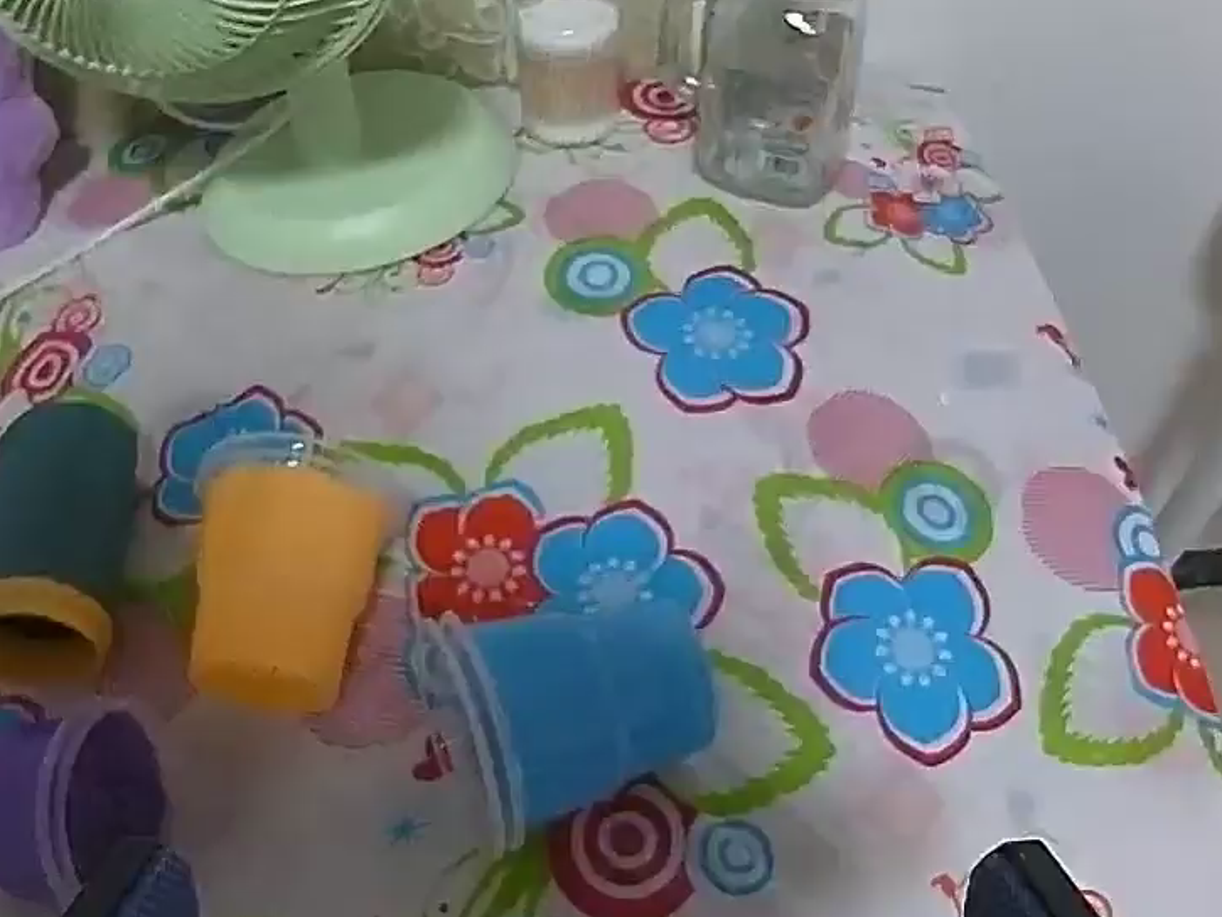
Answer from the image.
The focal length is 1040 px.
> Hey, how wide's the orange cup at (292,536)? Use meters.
0.06 meters
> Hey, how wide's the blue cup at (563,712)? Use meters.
0.06 meters
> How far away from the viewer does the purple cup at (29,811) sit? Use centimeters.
28 centimeters
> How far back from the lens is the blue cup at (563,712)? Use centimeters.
30 centimeters
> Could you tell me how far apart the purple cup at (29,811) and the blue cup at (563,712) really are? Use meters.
0.17 meters
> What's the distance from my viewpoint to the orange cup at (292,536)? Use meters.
0.34 meters
